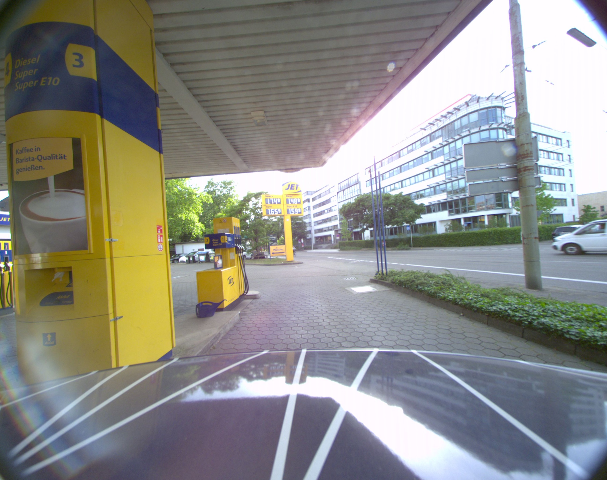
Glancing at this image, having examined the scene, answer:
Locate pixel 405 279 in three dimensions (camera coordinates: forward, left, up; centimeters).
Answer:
(713, -336, -122)

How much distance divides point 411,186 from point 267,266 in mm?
35537

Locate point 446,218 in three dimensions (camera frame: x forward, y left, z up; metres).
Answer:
(35.69, -23.81, 4.04)

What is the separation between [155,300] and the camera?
2.55 meters

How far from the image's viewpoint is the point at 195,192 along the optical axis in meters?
35.9

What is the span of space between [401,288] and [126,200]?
6629mm

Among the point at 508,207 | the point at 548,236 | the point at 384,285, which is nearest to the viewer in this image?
the point at 384,285

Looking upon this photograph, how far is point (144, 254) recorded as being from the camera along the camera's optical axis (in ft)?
7.99

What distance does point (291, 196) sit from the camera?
69.1 feet

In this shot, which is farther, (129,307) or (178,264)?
(178,264)

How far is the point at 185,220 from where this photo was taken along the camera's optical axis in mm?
35004

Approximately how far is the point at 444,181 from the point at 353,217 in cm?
1582

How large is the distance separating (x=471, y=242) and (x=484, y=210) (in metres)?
9.92

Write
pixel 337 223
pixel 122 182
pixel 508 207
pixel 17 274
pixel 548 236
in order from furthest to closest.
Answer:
pixel 337 223 → pixel 508 207 → pixel 548 236 → pixel 122 182 → pixel 17 274

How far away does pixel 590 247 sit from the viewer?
12.1m

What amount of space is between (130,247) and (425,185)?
147ft

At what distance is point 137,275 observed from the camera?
231 cm

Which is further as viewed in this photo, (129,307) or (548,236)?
(548,236)

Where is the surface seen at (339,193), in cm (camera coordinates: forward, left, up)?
(6502, -1051, 1506)

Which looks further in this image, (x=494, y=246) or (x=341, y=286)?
(x=494, y=246)

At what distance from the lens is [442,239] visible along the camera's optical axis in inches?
1112

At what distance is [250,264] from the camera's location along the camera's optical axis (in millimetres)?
21100

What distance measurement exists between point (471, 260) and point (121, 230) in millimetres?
17983
